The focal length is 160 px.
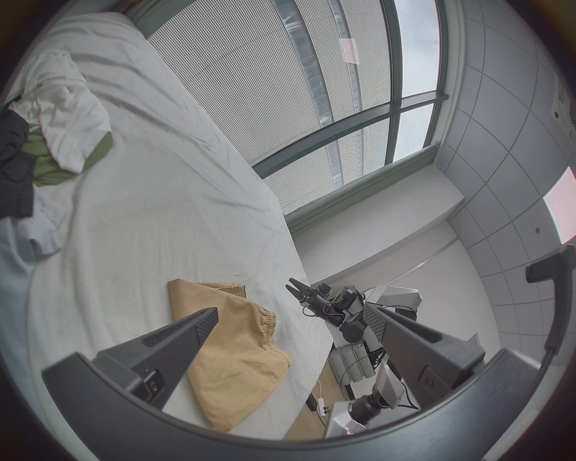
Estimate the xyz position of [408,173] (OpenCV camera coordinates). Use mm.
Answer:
(1802, -853, 1865)

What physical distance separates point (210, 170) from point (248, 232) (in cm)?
27.2

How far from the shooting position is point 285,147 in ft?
4.379

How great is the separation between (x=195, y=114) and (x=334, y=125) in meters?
1.182

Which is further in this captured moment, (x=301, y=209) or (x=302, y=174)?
(x=301, y=209)

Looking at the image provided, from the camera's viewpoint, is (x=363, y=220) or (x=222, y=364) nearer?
(x=222, y=364)

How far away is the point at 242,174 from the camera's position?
0.854m

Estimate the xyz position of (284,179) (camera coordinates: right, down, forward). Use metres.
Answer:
(-0.030, -0.524, 1.542)

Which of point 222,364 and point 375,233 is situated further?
point 375,233

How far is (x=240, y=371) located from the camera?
0.209 metres

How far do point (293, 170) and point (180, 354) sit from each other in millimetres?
1573

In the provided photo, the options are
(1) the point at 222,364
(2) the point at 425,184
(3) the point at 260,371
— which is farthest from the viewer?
(2) the point at 425,184

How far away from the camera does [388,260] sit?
7.476ft

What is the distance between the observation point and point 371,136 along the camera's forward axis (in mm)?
1410

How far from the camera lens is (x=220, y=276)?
13.62 inches

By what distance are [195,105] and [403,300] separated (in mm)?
1221

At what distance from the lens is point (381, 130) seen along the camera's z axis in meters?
1.374

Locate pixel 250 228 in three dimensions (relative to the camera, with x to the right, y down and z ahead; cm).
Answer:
(-15.3, -0.9, 64.3)

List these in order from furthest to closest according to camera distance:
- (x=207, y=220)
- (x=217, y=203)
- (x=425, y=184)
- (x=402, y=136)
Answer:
(x=425, y=184) → (x=402, y=136) → (x=217, y=203) → (x=207, y=220)

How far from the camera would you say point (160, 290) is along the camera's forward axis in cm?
19.5

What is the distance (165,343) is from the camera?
1.65 inches

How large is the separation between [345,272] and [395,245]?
780 millimetres

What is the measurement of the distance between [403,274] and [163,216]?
9.709 ft
